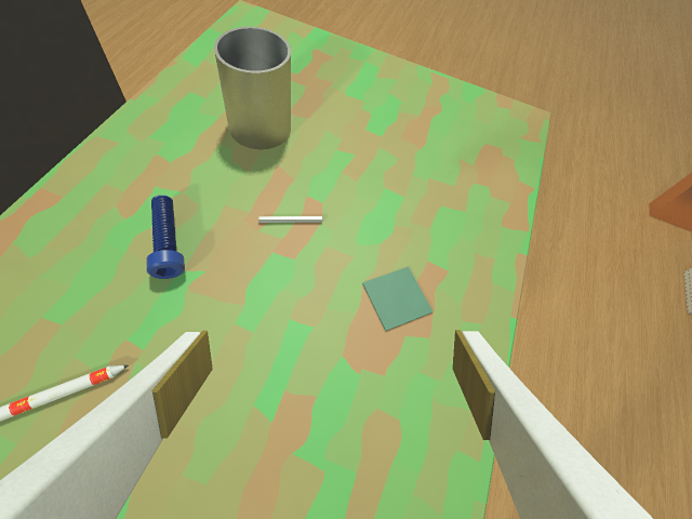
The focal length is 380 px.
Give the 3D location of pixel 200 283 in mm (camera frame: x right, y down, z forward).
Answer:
(-135, 23, 351)

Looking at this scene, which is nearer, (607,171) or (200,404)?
(200,404)

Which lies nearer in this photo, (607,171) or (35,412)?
(35,412)

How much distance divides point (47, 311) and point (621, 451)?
152.4 cm

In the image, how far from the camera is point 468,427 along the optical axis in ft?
1.047

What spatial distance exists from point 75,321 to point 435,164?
406 mm

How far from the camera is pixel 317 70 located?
521mm

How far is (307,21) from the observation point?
209.5 cm

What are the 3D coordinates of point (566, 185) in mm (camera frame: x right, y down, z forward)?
(1010, -340, 1728)

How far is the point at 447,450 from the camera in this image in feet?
1.012

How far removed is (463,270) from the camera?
0.394 m

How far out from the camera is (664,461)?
3.900 feet

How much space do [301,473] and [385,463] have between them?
6.6 centimetres

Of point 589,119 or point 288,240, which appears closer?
point 288,240

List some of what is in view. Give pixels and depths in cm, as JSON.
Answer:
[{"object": "mug", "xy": [252, 91], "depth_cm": 37.1}, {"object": "bolt", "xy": [163, 241], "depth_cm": 34.1}, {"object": "tile", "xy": [397, 298], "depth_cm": 36.6}, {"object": "pen", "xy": [58, 391], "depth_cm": 28.5}]

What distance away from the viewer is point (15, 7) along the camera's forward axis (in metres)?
0.617

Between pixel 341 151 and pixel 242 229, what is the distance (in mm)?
157

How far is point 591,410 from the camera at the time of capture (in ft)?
4.061
